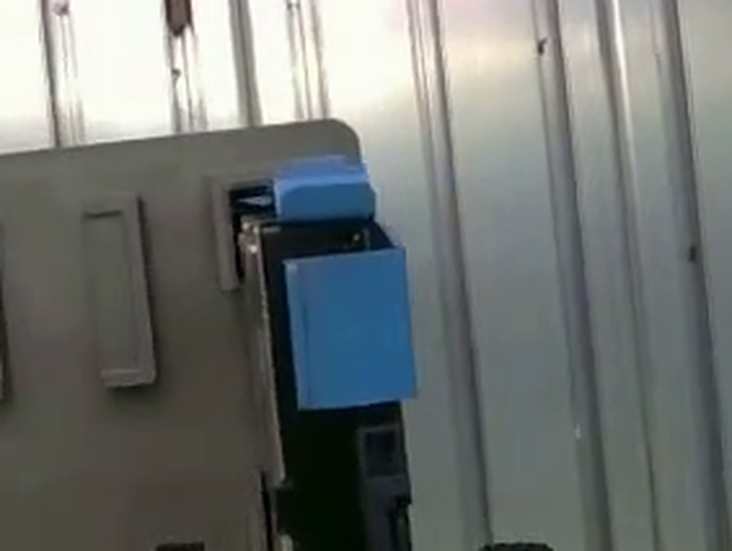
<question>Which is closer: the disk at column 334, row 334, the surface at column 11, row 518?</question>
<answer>disk at column 334, row 334</answer>
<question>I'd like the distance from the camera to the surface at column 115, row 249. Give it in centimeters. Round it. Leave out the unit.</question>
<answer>31</answer>
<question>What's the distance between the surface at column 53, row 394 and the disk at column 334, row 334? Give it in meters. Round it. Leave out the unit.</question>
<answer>0.17</answer>
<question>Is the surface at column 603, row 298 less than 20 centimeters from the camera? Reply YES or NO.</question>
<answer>NO</answer>
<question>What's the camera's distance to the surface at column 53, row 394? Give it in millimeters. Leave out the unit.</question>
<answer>320</answer>
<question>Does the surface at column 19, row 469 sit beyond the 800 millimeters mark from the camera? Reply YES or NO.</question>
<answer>NO</answer>
